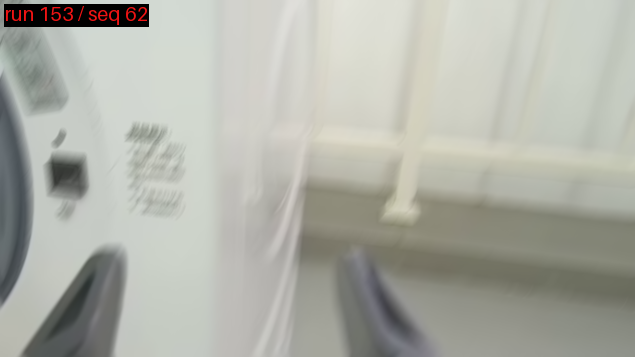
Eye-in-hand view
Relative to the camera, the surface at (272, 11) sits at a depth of 0.33 m.
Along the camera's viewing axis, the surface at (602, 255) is 1.24 m out.
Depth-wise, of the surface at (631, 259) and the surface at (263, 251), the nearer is the surface at (263, 251).
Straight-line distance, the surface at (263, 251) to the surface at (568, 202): 1.08 m.
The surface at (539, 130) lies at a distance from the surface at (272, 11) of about 0.97 m.
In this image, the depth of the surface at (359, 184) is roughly 1.25 m.
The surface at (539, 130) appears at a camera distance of 1.18 m.
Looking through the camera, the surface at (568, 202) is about 1.33 m away.
